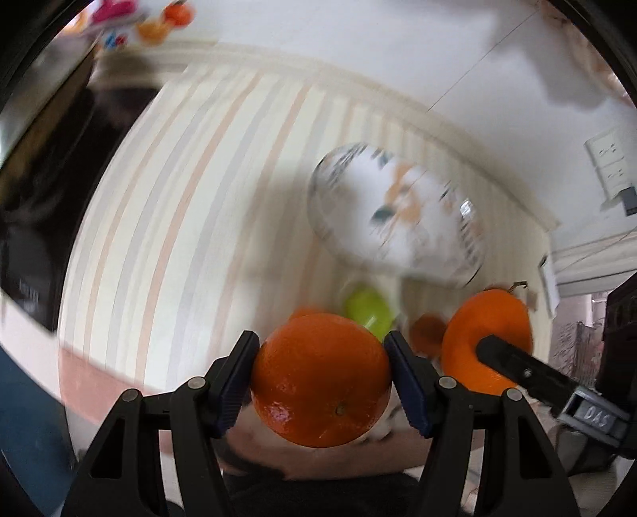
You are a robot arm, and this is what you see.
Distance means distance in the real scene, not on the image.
Compute the norm of the vector from the point at (299, 419) to the point at (451, 211).
Answer:
Approximately 36.7cm
Estimate how far the point at (262, 74) lies from the point at (240, 463) in the physical scene.
Answer:
Approximately 55.3cm
Say the depth of the point at (299, 419).
Answer:
Approximately 8.1cm
